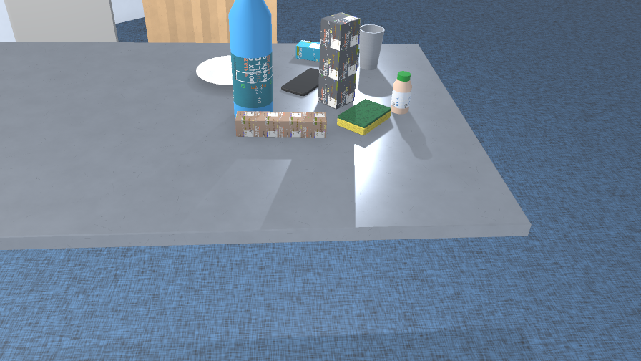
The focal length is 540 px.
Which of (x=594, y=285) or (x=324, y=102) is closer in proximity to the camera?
(x=324, y=102)

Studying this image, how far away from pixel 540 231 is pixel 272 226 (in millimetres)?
1728

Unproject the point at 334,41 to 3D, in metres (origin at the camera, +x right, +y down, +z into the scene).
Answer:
(0.031, -0.307, 1.203)

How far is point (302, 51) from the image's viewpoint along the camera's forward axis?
151.7 centimetres

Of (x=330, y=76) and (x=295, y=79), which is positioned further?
(x=295, y=79)

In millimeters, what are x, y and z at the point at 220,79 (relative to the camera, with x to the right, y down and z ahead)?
(-255, -257, 1390)

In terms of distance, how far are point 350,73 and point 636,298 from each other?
1494 mm

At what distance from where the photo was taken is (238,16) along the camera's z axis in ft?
3.554

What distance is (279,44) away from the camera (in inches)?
63.66

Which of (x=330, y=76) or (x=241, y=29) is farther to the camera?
(x=330, y=76)

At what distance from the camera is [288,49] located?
5.222ft

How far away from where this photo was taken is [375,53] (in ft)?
4.783

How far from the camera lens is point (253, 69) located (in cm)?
113.9

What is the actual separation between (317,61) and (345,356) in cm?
93.4

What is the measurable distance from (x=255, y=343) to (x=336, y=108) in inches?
35.32

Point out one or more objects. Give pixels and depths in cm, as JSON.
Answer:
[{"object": "cup", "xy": [370, 46], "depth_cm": 144.1}, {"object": "phone", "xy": [302, 83], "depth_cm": 138.1}, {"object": "box", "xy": [280, 124], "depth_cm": 115.3}]

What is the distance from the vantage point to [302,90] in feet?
4.417

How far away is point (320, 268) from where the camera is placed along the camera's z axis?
207.8cm
